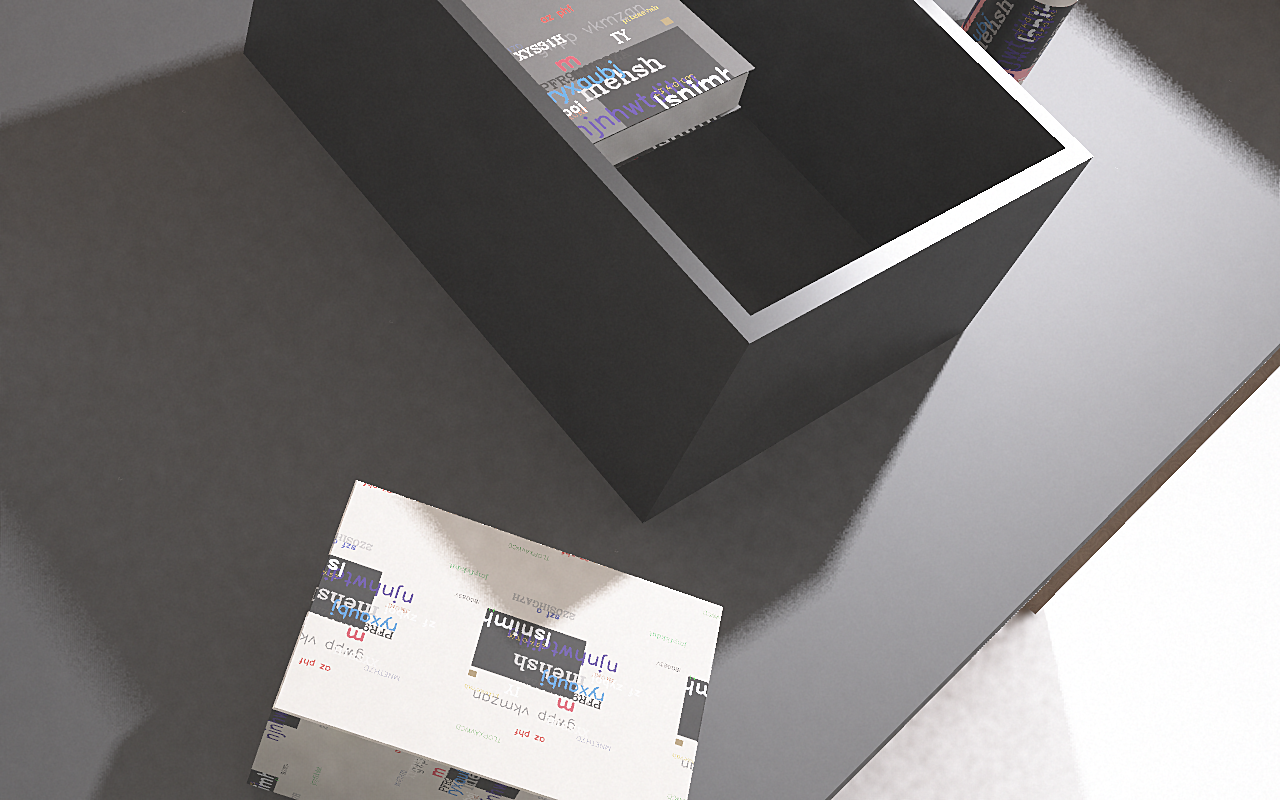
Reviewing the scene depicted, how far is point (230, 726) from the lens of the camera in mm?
861

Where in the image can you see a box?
(484, 670)

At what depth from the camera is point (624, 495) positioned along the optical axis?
1.011 m

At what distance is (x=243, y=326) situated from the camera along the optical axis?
100.1 cm

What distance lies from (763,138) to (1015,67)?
198 millimetres

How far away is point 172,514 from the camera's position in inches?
36.14

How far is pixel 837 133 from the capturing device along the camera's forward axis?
1180 millimetres

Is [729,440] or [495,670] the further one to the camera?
[729,440]

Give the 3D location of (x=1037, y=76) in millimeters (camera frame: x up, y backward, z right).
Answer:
(249, -1374, 306)

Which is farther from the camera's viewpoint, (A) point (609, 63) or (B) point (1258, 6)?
(B) point (1258, 6)

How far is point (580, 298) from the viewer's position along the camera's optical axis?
967 mm

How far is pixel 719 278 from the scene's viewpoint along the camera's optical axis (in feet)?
3.727

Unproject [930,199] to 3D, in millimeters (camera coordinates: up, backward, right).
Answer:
(128, -1143, 186)

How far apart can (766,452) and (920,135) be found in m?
0.231

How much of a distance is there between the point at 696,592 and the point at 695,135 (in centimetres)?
35.8

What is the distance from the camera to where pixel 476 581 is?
2.806ft

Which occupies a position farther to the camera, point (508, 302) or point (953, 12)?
point (953, 12)

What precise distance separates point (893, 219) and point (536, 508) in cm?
34.0
